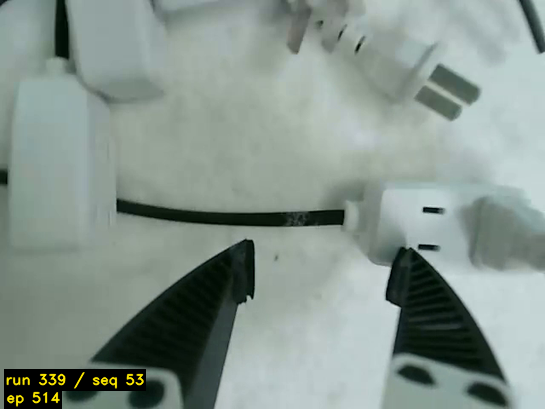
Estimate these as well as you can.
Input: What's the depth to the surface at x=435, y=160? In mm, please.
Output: 140 millimeters
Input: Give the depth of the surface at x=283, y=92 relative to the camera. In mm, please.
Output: 138 millimeters
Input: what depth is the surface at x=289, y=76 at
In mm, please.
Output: 138 millimeters
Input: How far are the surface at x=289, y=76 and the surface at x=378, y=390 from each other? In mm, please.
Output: 122 millimeters
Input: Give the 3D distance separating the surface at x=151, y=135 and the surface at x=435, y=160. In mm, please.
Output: 103 millimeters
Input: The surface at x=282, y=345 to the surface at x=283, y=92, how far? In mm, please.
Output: 94 millimeters
